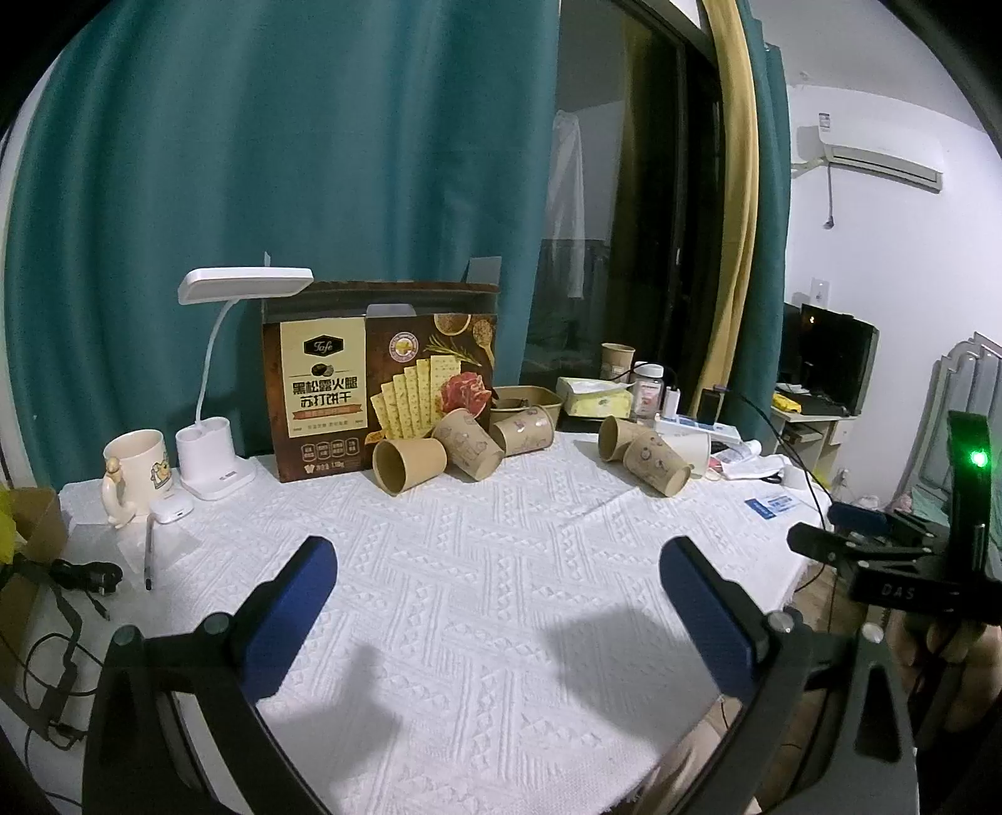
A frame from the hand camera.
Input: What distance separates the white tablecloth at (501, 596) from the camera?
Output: approx. 33.6 cm
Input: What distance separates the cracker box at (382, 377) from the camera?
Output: approx. 49.4 cm
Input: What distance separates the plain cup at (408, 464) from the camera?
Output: approx. 45.7 cm
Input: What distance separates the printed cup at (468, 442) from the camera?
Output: approx. 51.2 cm
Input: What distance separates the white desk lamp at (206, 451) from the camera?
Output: approx. 40.9 cm
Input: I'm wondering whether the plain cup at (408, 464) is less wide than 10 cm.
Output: yes
